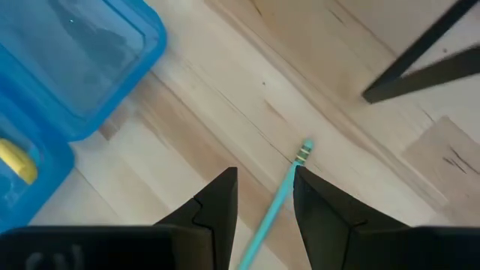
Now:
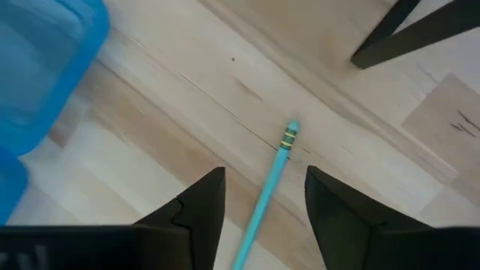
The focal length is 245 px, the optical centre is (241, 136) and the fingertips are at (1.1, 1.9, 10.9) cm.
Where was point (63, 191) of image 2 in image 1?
[101, 178]
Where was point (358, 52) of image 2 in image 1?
[369, 90]
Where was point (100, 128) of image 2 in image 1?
[143, 127]
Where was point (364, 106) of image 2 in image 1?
[370, 134]
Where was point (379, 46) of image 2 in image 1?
[387, 86]
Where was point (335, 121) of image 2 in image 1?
[344, 144]
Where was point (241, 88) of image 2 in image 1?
[267, 107]
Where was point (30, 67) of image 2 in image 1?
[95, 71]
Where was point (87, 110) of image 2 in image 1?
[135, 111]
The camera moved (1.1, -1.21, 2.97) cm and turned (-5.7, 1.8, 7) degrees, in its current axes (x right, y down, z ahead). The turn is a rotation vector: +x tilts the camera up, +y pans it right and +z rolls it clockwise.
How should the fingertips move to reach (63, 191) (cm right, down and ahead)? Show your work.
Match in image 1: (101, 178)
Lens distortion: small
Corrected for the turn = (101, 178) rotated by (5.7, -1.8, -7) degrees = (98, 171)
Disparity in x = 98 − 63 = 35 px
Pixels from centre = 98 − 241 = -143 px
Depth = (focal length × move right − pixels from centre × move ahead) / disparity = (245 × 1.1 − (-143) × 2.97) / 35 = (269.5 − (-424.71)) / 35 = 694.21 / 35 = 19.8 cm
Right of the camera ≈ -14.6 cm
Down from the camera ≈ 4.5 cm
Offset = (right, down, depth) − fingertips = (-14.6, 4.5, 19.8) − (1.1, 1.9, 10.9) = (-15.7, 2.6, 8.9) cm
If I closed now, would that point be between the fingertips? no
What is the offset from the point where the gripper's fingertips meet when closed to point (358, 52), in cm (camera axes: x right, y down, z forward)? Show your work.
Match in image 1: (369, 90)
Lens distortion: small
Corrected for the turn = (369, 90) rotated by (5.7, -1.8, -7) degrees = (355, 50)
Disparity in x = 355 − 358 = -3 px, too small to triangulate
Estimated depth ≈ 14.5 cm
Right of the camera = (x − centre x) × depth / focal length = (358 − 241) × 14.5 / 245 = 6.9 cm
Down from the camera = (y − centre y) × depth / focal length = (52 − 136) × 14.5 / 245 = -5.0 cm
Offset = (right, down, depth) − fingertips = (6.9, -5.0, 14.5) − (1.1, 1.9, 10.9) = (5.8, -6.9, 3.6) cm
If I closed now, would that point be between the fingertips? no
